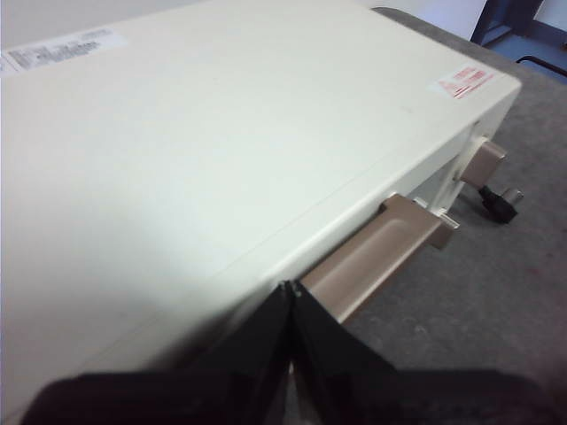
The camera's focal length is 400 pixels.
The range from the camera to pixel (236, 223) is 16 centimetres.
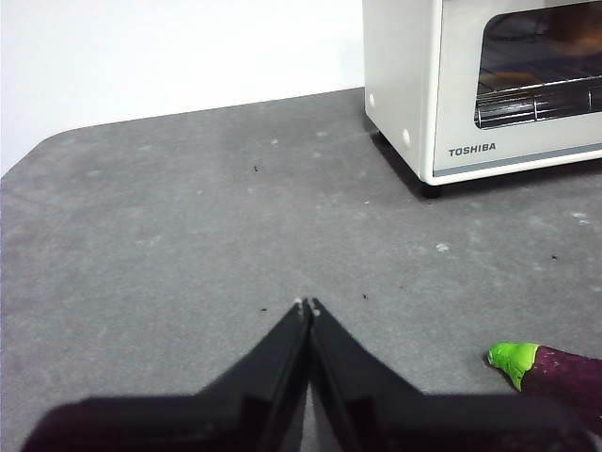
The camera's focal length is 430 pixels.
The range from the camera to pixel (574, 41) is 34 centimetres.
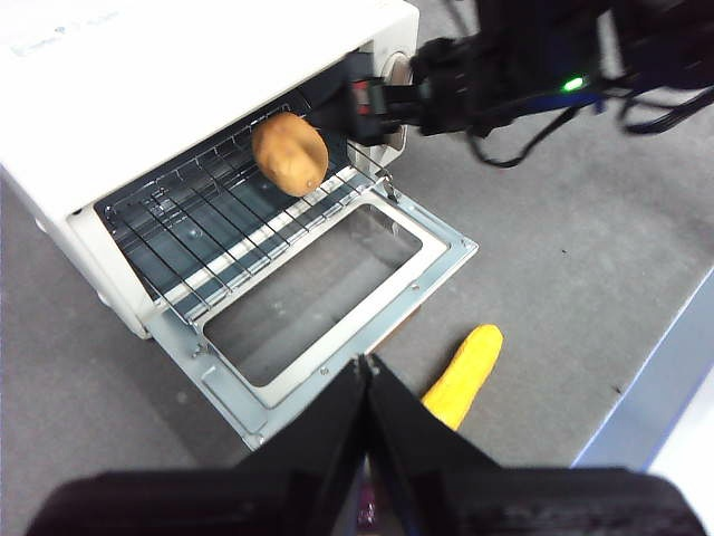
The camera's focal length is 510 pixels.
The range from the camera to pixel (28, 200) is 37 centimetres.
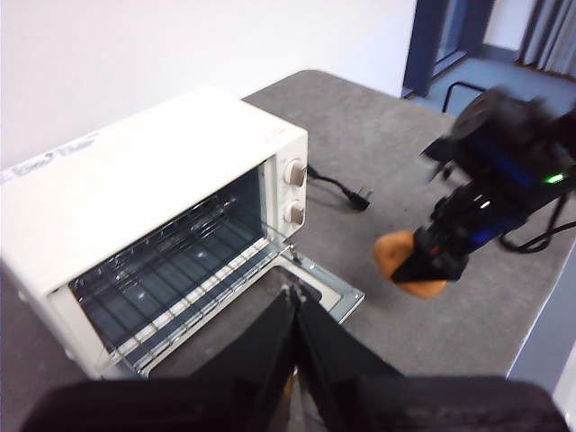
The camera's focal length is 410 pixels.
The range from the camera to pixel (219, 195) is 68 centimetres.
